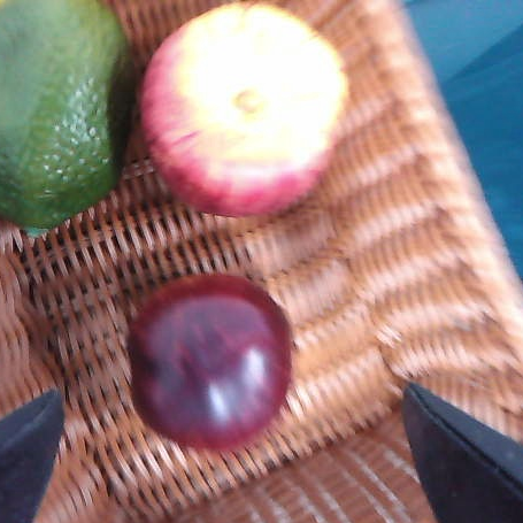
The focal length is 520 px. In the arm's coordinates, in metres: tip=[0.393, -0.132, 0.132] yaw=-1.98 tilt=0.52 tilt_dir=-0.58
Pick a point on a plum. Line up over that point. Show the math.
Plum: pixel (209, 360)
Where the gripper would land: (227, 392)
Offset right in the image ≈ -0.005 m
Offset up in the image ≈ 0.010 m
Image right, in the arm's axes = (cos(yaw), sin(yaw)) = (cos(-1.98), sin(-1.98)) = (-0.398, -0.917)
Image up, in the arm's axes = (-sin(yaw), cos(yaw)) = (0.917, -0.398)
Move = offset right * image right + offset up * image up = -0.005 * (-0.398, -0.917) + 0.010 * (0.917, -0.398) = (0.011, 0.001) m
Target = tip + move = (0.393, -0.132) + (0.011, 0.001) = (0.404, -0.131) m
Length of the move = sqrt(0.011^2 + 0.001^2) = 0.011 m
Already lined up (within 0.02 m)? 0.011 < 0.02, so yes
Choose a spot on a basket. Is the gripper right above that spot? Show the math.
Basket: pixel (341, 346)
Where the gripper would land: (227, 392)
Offset right in the image ≈ 0.055 m
Offset up in the image ≈ 0.015 m
Image right, in the arm's axes = (cos(yaw), sin(yaw)) = (cos(-1.98), sin(-1.98)) = (-0.398, -0.917)
Image up, in the arm's axes = (-sin(yaw), cos(yaw)) = (0.917, -0.398)
Move = offset right * image right + offset up * image up = 0.055 * (-0.398, -0.917) + 0.015 * (0.917, -0.398) = (-0.008, -0.056) m
Target = tip + move = (0.393, -0.132) + (-0.008, -0.056) = (0.385, -0.188) m
Length of the move = sqrt((-0.008)^2 + (-0.056)^2) = 0.057 m
Lined up (within 0.02 m)? 0.057 >= 0.02, so no
